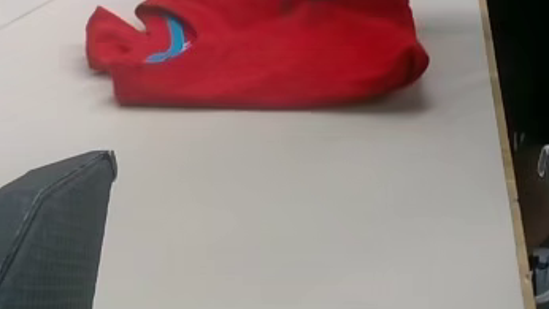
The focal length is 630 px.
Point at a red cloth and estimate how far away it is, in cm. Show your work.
Pixel: (272, 46)
Endpoints: (88, 28), (413, 28)
Span in pixels = 413 − 88 = 325 px
Real span ≈ 24.0 cm
Distance = focal length × real span / span in pixels = 630 × 24.0 / 325 = 46.5 cm
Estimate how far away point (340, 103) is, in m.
0.39
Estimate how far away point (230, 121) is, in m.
0.37
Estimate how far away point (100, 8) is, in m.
0.49
